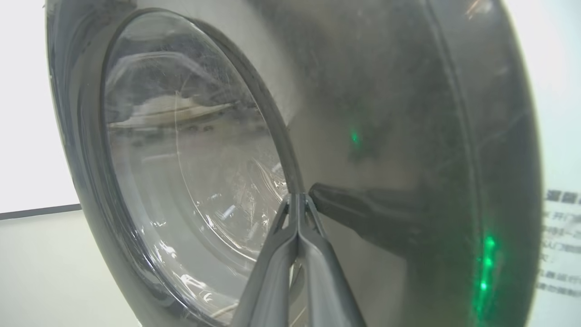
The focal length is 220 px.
### I want to know how far point [58, 308] is from the camera. A rough figure will do.
58 centimeters.

### Can you tell how far point [74, 313] is from the camera? A rough figure will do.
57 centimeters.

### camera to point [61, 309] distance pls
A rough figure will do.
58 centimeters.

### How far apart are point [58, 308] and point [74, 313] in real space, point to point? A rough figure will do.
6 centimeters.

